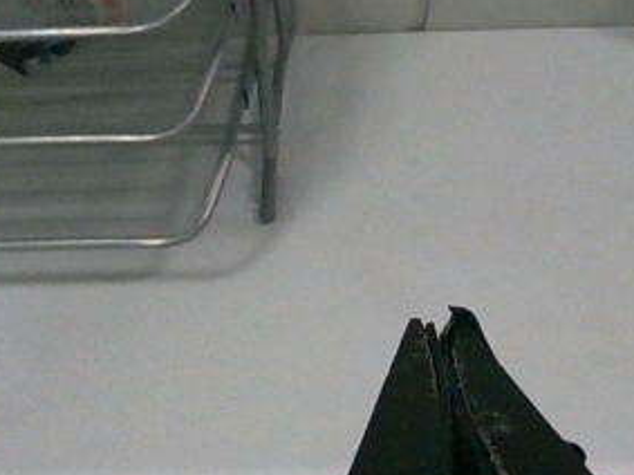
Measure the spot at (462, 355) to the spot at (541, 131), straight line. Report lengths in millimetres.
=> approx 580 millimetres
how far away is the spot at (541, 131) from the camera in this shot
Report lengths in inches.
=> Looks like 25 inches.
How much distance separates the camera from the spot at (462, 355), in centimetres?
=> Its depth is about 9 centimetres.
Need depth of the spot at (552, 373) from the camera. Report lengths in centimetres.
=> Looks like 46 centimetres.
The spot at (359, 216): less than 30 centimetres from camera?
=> no
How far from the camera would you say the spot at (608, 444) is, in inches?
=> Its depth is about 17 inches.
